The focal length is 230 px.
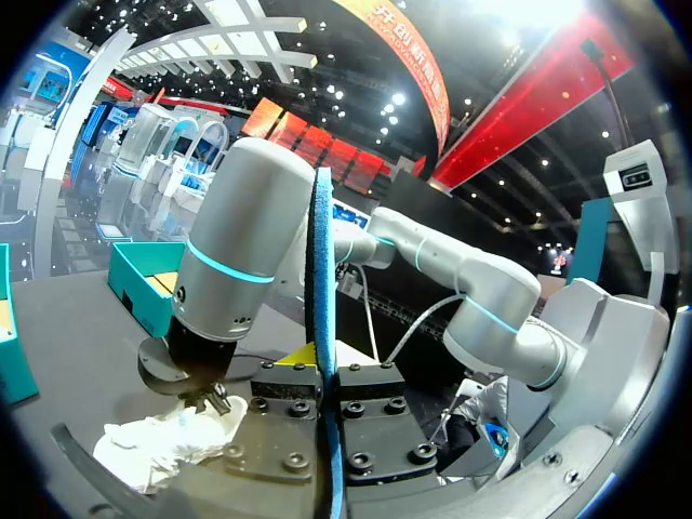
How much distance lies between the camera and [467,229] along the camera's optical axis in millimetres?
2174

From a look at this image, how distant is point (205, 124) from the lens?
394.4 cm

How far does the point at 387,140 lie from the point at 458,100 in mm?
2742

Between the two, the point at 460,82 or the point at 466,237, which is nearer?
the point at 466,237

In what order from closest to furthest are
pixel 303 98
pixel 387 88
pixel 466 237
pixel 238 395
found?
pixel 238 395 < pixel 466 237 < pixel 387 88 < pixel 303 98

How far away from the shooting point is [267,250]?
188 mm

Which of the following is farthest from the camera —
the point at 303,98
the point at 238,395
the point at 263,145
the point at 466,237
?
the point at 303,98

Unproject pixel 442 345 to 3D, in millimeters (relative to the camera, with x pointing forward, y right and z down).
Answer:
(2304, 1200, 995)

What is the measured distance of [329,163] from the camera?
625.5 cm

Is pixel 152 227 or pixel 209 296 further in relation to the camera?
pixel 152 227

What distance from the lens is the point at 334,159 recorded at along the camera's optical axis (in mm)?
6248

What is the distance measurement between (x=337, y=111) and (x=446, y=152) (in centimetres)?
318.8

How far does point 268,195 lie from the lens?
16.8 centimetres

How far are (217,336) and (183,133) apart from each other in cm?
602.9

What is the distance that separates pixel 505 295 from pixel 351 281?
2.24 m

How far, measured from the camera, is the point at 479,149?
338.6 centimetres

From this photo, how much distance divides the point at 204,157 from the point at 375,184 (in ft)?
15.43

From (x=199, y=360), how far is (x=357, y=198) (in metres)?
6.53

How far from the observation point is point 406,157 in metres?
6.11

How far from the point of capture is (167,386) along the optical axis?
15.4 cm

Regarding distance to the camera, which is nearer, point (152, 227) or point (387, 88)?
point (152, 227)

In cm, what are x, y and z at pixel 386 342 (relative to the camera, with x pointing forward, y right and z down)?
(233.8, 52.4, 90.6)

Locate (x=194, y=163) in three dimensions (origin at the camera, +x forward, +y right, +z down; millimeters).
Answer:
(4112, -3260, -2149)
